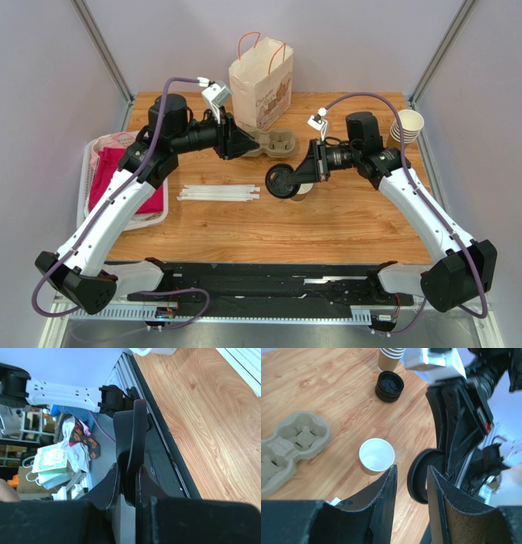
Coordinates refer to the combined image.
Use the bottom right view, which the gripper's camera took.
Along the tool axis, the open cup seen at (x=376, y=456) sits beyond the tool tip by 23.2 centimeters.
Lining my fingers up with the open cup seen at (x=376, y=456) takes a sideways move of 10.8 centimeters left.
